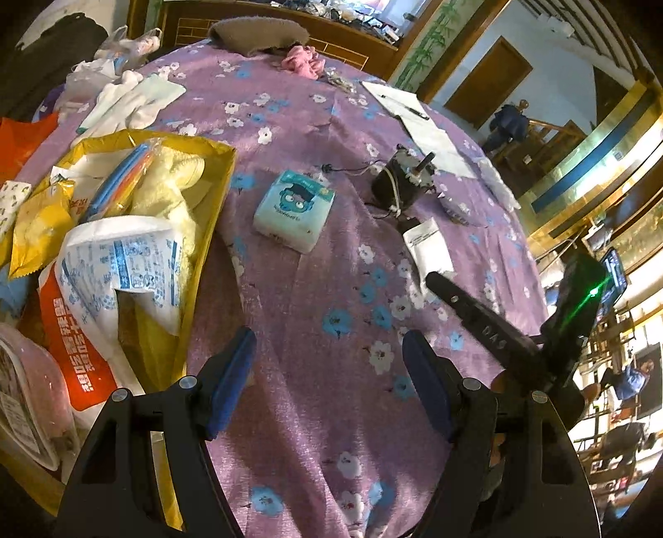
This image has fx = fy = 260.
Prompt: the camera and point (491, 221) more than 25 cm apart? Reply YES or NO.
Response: YES.

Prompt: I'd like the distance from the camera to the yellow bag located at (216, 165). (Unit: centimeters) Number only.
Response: 18.2

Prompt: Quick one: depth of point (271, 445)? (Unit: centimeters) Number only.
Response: 12.7

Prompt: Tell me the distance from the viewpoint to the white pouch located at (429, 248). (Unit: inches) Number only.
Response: 9.9

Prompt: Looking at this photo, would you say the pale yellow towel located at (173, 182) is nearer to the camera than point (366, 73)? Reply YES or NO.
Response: YES.

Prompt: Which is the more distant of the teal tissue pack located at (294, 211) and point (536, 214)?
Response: point (536, 214)

